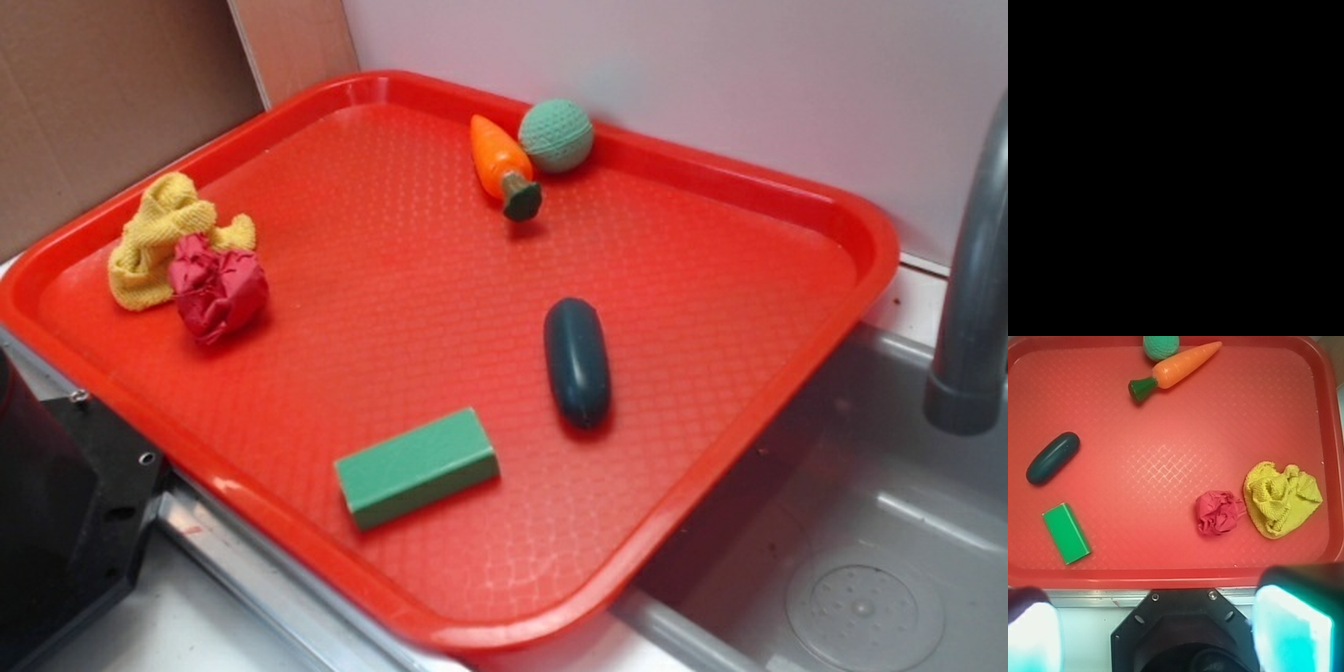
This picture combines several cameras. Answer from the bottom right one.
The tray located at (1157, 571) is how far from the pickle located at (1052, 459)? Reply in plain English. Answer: Just about 16.9 cm.
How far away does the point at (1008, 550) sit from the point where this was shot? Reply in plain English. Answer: The point at (1008, 550) sits about 28.6 cm away.
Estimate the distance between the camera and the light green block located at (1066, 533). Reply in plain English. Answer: Around 28.3 cm.
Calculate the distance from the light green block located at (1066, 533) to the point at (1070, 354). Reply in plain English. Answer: Best guess: 21.9 cm.
